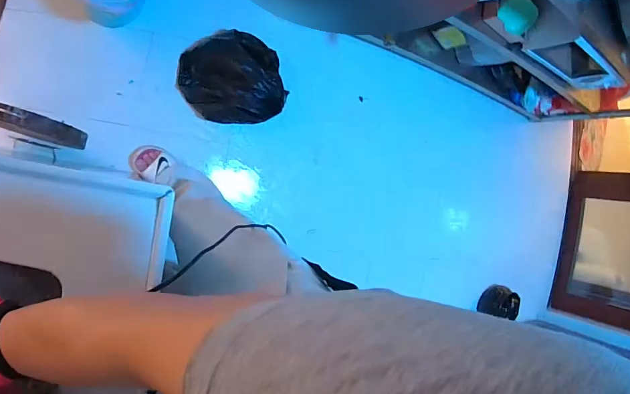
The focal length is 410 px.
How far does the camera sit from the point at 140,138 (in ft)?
3.71

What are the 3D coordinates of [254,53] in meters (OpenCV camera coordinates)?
(-0.163, -0.404, 1.095)

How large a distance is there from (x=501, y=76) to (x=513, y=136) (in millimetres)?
387

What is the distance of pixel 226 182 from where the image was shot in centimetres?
125.5

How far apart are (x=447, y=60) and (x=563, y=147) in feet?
3.63

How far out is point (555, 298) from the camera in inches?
89.63

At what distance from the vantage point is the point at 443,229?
1.78 metres

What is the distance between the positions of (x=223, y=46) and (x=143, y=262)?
0.86 metres

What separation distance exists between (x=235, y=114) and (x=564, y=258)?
7.285ft

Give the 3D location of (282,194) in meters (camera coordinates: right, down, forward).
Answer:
(-0.108, -0.008, 1.370)

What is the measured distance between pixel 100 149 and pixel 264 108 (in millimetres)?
502

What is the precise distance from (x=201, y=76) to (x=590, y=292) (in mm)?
2540

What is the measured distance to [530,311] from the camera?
220.4 cm

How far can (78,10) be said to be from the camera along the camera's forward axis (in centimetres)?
94.8

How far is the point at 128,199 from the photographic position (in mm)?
402

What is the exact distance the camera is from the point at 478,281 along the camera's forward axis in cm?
193.4

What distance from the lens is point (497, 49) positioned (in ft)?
4.22

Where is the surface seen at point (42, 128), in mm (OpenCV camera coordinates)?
(-561, -140, 709)
